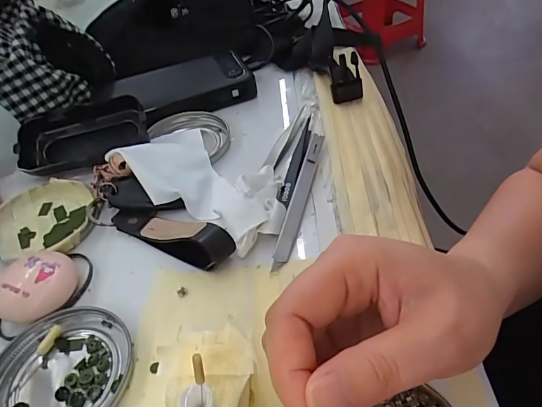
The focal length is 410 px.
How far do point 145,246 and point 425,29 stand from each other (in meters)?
2.292

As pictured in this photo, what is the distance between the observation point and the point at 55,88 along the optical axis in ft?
1.258

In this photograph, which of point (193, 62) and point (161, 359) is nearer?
point (161, 359)

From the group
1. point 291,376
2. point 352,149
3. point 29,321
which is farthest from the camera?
point 352,149

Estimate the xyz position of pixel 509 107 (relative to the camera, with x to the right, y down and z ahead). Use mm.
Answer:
(1095, -442, 1794)

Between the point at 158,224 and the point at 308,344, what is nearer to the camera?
the point at 308,344

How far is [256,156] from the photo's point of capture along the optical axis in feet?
1.215

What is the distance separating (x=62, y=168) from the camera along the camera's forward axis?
0.361 m

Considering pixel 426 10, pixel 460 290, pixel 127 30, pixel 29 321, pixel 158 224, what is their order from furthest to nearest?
pixel 426 10
pixel 127 30
pixel 158 224
pixel 29 321
pixel 460 290

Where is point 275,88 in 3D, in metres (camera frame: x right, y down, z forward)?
(0.006, -0.128, 0.450)

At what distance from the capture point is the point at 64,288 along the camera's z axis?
0.266 m

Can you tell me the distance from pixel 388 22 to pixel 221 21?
1853 mm

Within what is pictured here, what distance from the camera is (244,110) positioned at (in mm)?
411

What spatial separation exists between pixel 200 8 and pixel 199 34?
3.0 centimetres

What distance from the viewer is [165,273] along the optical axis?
0.281 meters

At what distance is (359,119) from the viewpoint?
37.0 cm

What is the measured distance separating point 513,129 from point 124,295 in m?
1.960

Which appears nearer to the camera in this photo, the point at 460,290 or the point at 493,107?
the point at 460,290

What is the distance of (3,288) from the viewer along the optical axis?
10.22 inches

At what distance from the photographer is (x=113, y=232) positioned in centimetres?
30.9

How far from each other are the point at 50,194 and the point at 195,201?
131 mm

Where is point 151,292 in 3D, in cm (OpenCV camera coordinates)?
(-7.8, 5.9, 27.4)

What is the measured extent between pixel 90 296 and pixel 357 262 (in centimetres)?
19.8
